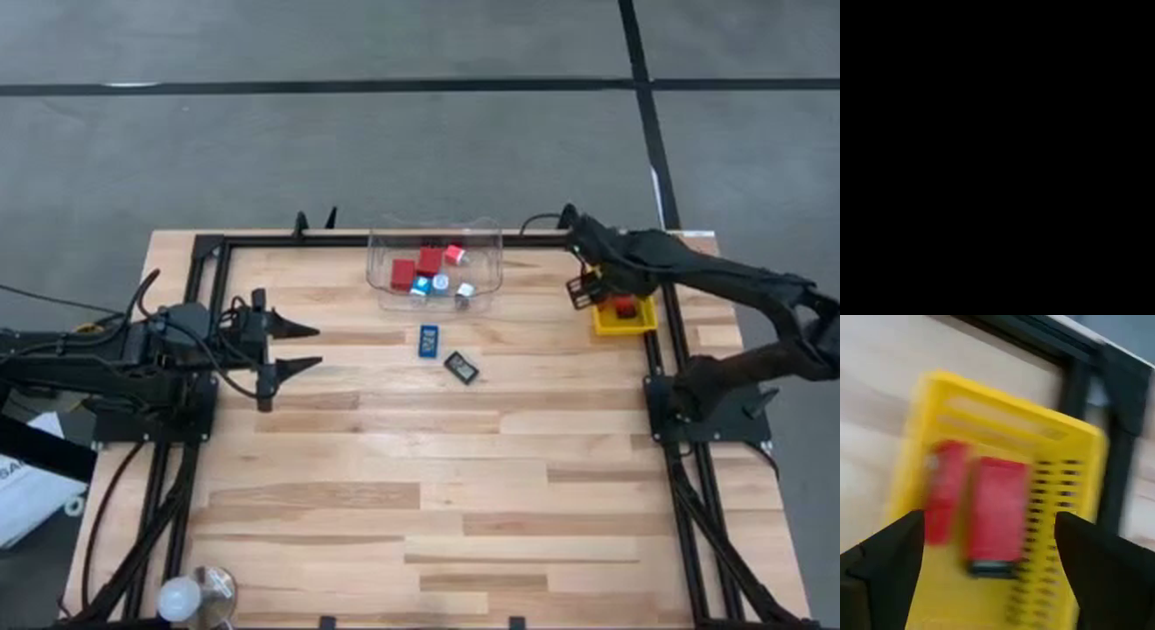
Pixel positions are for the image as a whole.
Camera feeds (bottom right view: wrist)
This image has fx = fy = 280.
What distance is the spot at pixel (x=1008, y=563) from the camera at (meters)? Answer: about 0.185 m
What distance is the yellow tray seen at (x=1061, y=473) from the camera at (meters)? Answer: about 0.199 m
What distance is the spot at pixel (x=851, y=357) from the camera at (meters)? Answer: about 0.171 m
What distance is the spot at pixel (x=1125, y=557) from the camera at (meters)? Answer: about 0.073 m
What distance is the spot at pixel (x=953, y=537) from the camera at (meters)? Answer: about 0.191 m
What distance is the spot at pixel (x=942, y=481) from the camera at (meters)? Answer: about 0.153 m
